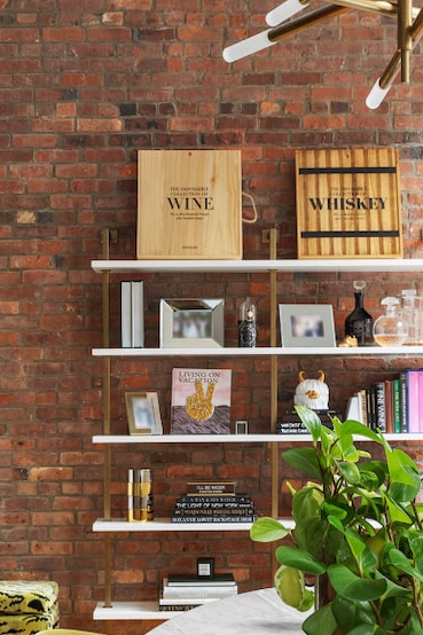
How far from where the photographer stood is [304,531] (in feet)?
4.94

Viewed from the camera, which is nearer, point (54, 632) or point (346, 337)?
point (54, 632)

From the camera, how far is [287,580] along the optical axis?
165 cm

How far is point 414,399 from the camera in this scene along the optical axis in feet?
13.8

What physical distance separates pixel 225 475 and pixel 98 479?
1.90 ft

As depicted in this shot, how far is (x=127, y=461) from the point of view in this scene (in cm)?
444

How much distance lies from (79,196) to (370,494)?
3.23 m

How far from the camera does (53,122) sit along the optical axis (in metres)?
4.52

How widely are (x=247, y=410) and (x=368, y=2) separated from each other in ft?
8.20

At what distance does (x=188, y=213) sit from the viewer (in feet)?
14.2

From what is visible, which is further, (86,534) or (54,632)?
(86,534)

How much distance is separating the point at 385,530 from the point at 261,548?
3033 millimetres

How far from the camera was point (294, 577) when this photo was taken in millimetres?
1648

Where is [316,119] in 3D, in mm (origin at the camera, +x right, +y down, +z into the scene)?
(486, -908, 4495)

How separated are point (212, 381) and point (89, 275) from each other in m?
0.74

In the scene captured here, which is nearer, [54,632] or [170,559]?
[54,632]

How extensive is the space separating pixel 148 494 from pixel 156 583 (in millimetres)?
476

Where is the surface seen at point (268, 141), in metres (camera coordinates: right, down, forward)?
(0.26, -0.81, 4.50)

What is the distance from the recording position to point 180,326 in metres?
4.31

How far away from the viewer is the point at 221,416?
4.31 m

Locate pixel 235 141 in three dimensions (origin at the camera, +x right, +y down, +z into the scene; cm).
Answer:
(11, -81, 450)
